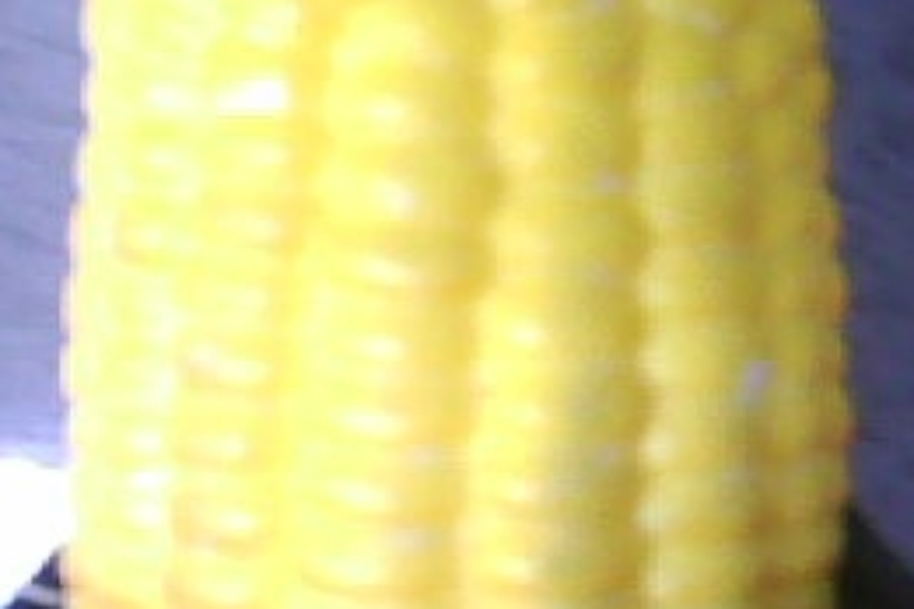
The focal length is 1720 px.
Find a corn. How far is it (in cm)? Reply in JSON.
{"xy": [453, 369], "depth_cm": 8.2}
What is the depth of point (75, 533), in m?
0.093
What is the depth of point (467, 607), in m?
0.081
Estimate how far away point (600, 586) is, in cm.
8.2
